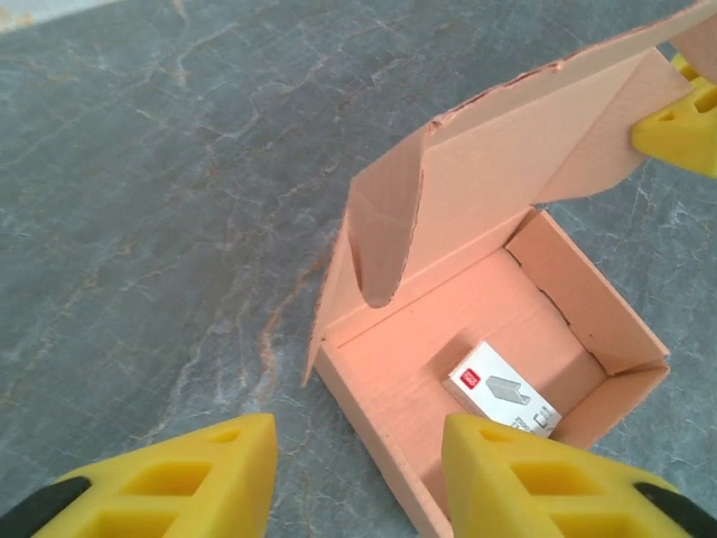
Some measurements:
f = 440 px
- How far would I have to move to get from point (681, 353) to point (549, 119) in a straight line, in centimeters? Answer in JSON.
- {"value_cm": 21}
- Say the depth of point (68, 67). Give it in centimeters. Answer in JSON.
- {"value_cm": 29}
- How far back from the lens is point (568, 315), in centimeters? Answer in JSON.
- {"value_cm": 26}
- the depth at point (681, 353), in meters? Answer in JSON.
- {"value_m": 0.28}
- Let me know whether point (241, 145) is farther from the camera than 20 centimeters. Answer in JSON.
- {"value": true}
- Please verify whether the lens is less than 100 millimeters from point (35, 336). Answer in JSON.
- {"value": false}
